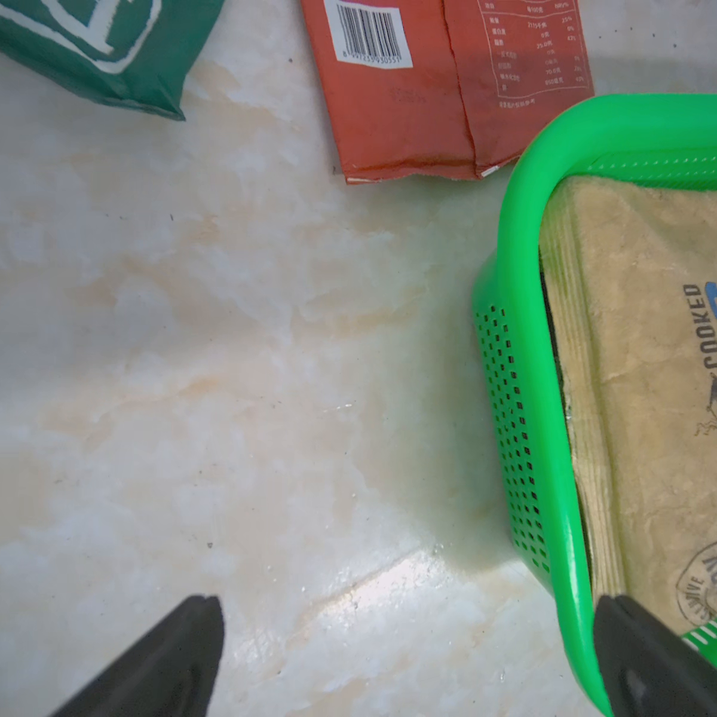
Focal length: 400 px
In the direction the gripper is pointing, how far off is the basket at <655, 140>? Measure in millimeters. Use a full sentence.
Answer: For the fingertips to be even with the basket at <655, 140>, the arm must advance 137 millimeters.
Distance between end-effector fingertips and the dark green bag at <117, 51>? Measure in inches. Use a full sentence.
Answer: Distance from the claw tips to the dark green bag at <117, 51> is estimated at 8.9 inches.
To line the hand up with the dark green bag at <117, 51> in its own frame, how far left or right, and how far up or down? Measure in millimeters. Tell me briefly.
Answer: It's 117 millimeters left and 127 millimeters up.
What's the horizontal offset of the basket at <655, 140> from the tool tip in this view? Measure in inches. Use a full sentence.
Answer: Laterally, the basket at <655, 140> lies away from the gripper tips by 4.5 inches right.
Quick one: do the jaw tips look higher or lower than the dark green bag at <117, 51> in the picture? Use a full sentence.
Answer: In the picture, the jaw tips appear lower than the dark green bag at <117, 51>.
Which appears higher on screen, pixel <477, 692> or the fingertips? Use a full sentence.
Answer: The fingertips are higher in the image.
